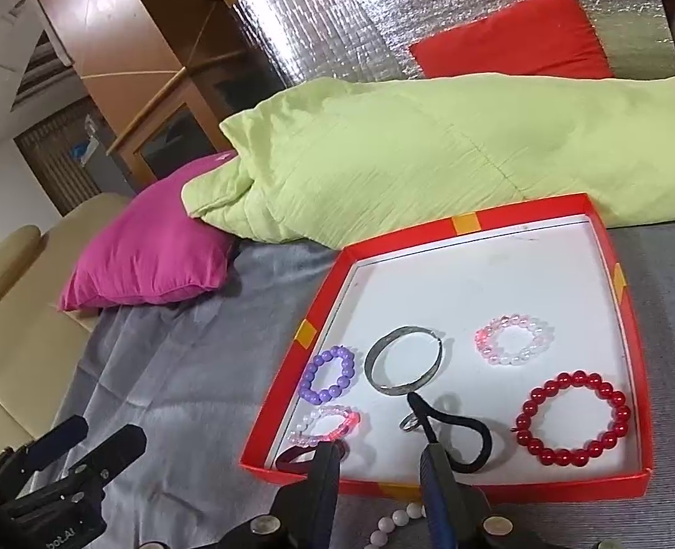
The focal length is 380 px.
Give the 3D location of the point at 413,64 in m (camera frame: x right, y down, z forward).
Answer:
(0.166, -0.520, 0.819)

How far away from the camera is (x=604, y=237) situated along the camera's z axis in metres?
0.234

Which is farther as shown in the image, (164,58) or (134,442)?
(164,58)

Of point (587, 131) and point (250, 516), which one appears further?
point (587, 131)

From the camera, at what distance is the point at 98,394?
537 mm

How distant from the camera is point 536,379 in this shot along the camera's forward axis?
0.201 m

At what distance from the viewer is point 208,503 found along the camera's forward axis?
259mm

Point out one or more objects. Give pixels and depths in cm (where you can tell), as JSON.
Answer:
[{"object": "silver bangle", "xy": [406, 366]}, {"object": "red box", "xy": [625, 312], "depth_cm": 18.5}, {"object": "red bead bracelet", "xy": [573, 420]}, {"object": "black hair tie", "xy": [461, 434]}, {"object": "purple bead bracelet", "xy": [328, 374]}, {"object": "pale pink bead bracelet", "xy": [514, 341]}]

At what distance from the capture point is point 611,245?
22.0 centimetres

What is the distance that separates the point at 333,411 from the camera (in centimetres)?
26.9

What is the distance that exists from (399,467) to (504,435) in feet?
0.218

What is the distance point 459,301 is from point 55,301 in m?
0.841

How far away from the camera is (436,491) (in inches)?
3.42

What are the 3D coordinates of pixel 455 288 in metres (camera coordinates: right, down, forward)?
(0.099, 0.010, 0.312)

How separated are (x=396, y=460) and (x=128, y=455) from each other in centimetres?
15.8

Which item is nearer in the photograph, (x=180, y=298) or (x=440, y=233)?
(x=440, y=233)

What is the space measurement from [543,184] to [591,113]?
3.47 inches

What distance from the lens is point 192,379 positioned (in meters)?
0.442
